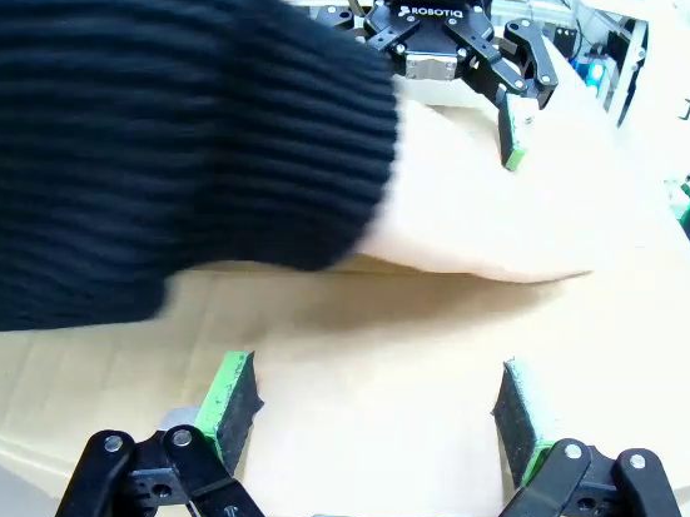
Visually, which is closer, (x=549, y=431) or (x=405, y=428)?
(x=549, y=431)

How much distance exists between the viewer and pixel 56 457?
13.6 centimetres

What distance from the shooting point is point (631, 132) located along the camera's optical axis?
567mm

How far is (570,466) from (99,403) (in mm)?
159

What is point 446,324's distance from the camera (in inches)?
7.03

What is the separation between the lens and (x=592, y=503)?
0.086 metres

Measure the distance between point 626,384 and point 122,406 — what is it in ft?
0.652

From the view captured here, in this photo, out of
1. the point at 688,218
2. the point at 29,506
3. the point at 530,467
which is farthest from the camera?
the point at 688,218

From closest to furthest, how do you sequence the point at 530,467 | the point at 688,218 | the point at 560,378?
the point at 530,467 < the point at 560,378 < the point at 688,218

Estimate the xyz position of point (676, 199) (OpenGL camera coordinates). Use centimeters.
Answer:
(50.1, 8.9, -55.5)

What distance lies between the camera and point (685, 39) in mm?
436

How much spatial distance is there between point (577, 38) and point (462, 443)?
1.750m

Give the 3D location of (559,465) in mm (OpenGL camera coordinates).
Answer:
(48, -47, -88)

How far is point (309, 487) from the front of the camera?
0.441 feet

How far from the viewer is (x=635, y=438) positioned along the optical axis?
0.139 metres

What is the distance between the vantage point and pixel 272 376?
162mm

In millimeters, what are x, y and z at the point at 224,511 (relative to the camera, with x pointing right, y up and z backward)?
(-24, -50, -78)

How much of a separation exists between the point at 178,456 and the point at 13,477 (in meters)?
0.235

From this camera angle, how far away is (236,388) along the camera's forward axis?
121 millimetres

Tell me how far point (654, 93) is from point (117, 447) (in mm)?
694

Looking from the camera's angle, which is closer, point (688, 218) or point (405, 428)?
point (405, 428)

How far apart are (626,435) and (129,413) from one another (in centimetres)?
18.8

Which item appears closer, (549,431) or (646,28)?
(549,431)
